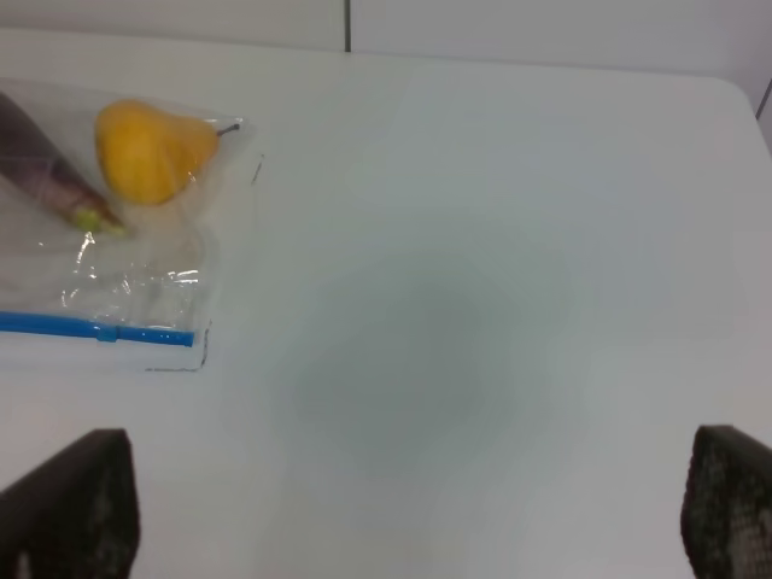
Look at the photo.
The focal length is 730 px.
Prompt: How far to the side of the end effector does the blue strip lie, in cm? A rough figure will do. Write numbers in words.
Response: left: twenty-two centimetres

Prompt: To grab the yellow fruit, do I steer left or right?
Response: left

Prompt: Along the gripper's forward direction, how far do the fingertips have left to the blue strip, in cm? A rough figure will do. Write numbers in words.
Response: thirty-two centimetres

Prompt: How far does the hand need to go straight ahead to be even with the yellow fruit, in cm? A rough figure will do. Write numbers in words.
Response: forty centimetres

